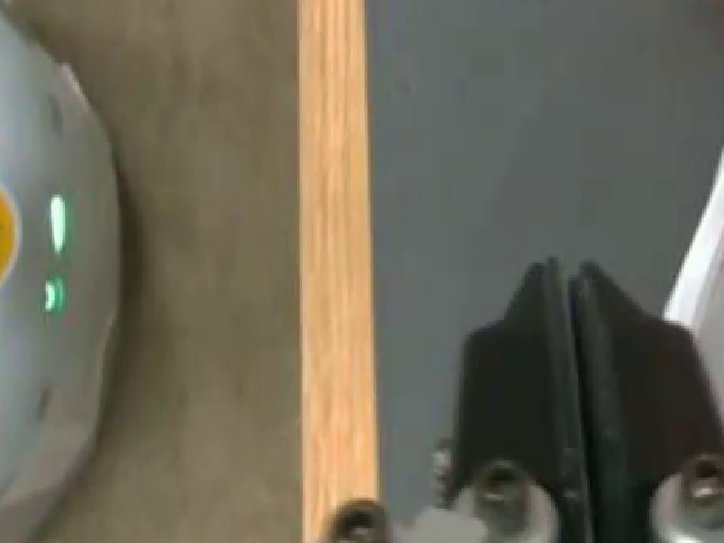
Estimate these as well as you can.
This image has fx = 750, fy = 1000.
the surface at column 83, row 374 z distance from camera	921 mm
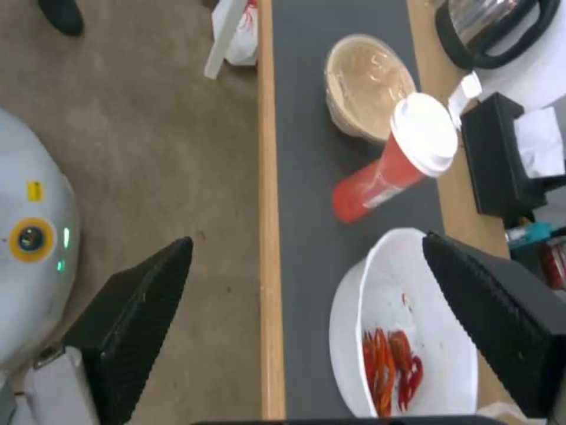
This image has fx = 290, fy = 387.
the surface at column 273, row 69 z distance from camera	495 mm
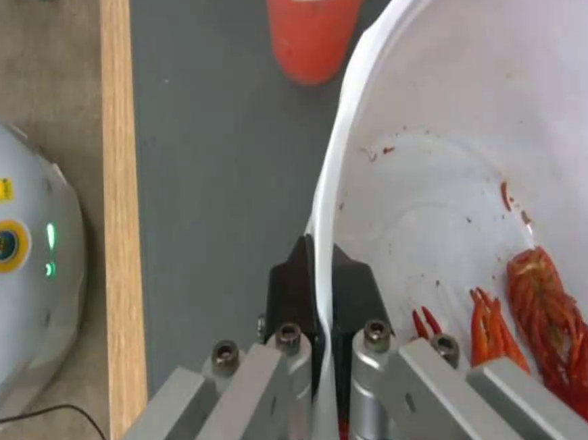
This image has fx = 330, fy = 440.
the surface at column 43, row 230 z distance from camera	731 mm
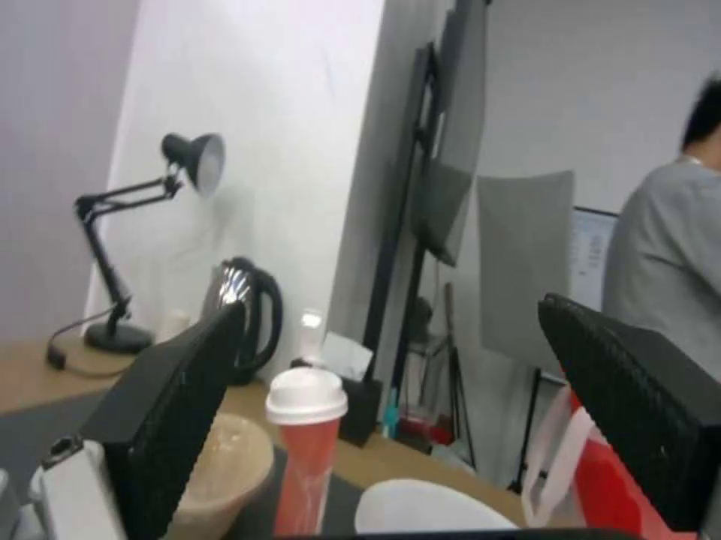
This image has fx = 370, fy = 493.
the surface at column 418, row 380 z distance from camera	2056 mm
